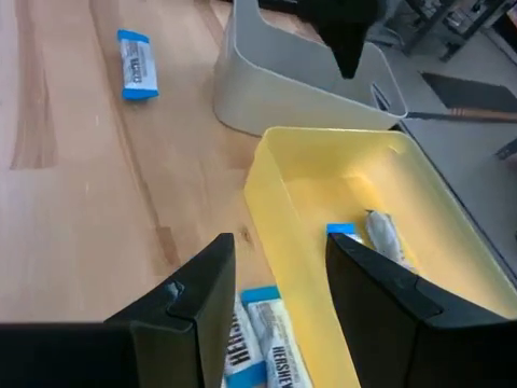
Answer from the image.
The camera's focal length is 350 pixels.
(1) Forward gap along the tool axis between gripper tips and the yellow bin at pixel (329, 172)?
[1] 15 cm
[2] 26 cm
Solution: [2] 26 cm
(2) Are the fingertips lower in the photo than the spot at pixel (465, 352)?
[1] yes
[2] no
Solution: [2] no
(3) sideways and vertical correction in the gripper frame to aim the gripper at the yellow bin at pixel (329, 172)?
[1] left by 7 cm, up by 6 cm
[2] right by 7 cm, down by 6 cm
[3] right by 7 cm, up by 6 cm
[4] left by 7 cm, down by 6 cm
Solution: [2] right by 7 cm, down by 6 cm
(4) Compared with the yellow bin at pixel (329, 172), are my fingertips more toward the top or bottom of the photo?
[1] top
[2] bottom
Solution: [2] bottom
